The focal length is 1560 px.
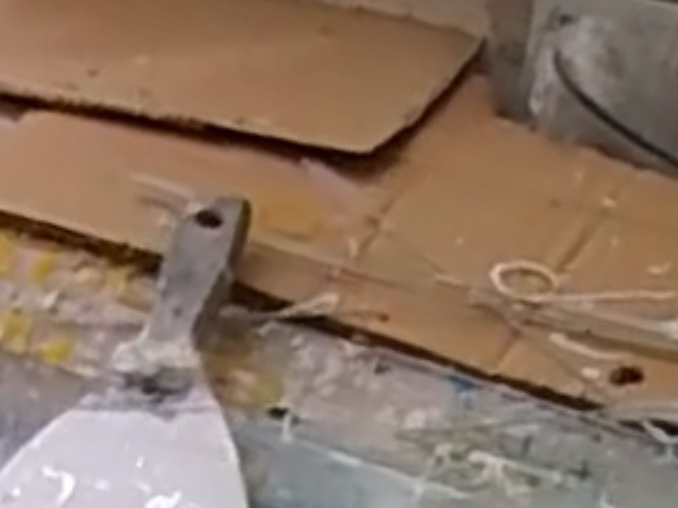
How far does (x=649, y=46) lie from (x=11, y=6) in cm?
34.9

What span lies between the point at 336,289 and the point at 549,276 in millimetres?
93

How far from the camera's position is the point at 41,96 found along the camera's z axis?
0.790 meters

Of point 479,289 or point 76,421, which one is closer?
point 76,421

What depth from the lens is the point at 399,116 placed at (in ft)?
2.518

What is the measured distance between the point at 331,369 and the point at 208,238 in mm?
73

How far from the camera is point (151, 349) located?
577mm

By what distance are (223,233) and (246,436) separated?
0.325 feet

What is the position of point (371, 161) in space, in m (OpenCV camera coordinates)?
(0.016, -0.043, 0.731)

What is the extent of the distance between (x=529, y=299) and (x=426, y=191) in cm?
10.3

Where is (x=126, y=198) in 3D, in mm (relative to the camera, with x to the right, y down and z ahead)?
(-93, -24, 698)

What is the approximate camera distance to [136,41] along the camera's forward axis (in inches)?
33.11

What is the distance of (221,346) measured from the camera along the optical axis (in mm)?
636

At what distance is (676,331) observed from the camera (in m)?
0.625

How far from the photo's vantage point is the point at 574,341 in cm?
62.5

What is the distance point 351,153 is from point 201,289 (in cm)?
14.5

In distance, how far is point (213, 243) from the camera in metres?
0.633

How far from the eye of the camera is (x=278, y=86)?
786 mm

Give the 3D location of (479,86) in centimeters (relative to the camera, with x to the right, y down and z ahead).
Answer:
(7.4, -8.8, 81.9)
